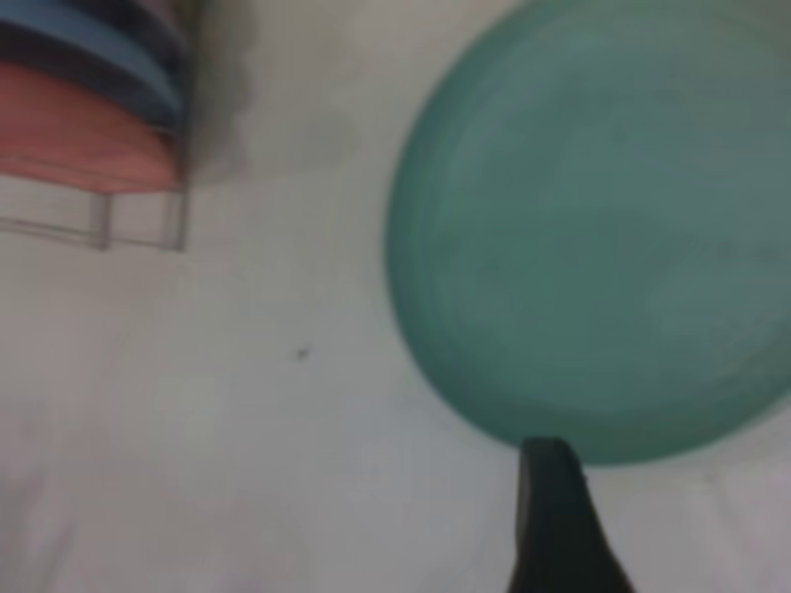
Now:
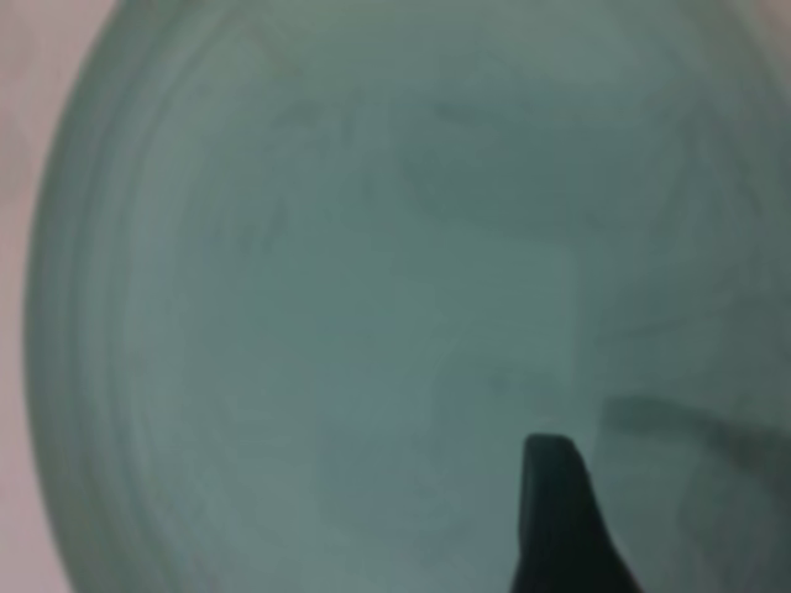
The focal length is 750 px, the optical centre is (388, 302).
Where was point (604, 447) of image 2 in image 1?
[762, 272]
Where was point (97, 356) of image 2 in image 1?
[411, 256]
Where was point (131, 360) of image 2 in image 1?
[439, 256]
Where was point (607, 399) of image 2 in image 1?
[764, 247]
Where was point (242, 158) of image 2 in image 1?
[533, 133]
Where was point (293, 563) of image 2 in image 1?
[555, 363]
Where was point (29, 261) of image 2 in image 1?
[360, 201]
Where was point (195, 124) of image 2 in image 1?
[501, 114]
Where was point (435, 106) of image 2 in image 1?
[667, 101]
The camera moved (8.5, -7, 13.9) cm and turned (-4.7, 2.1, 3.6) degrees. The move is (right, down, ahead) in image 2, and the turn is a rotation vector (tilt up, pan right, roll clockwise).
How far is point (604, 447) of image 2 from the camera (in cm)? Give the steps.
Match in image 1: (762, 272)
Lens distortion: small
Corrected for the turn = (762, 272) rotated by (4.7, -2.1, -3.6) degrees = (727, 189)
Parallax in y = 189 - 447 = -258 px
Pixels from centre = 189 - 302 = -113 px
Depth = (focal length * move down - pixels from centre * move ahead) / parallax = (750 * (-7) - (-113) * 13.9) / (-258) = (-5250 - (-1570.7)) / (-258) = -3679.3 / (-258) = 14.3 cm
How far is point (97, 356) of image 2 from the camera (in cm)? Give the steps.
Match in image 1: (411, 256)
Lens distortion: small
Corrected for the turn = (411, 256) rotated by (4.7, -2.1, -3.6) degrees = (379, 193)
Parallax in x = 379 - 97 = 282 px
Pixels from centre = 379 - 388 = -9 px
Depth = (focal length * move right - pixels from centre * move ahead) / parallax = (750 * 8.5 - (-9) * 13.9) / 282 = (6375 - (-125.1)) / 282 = 6500.1 / 282 = 23.1 cm
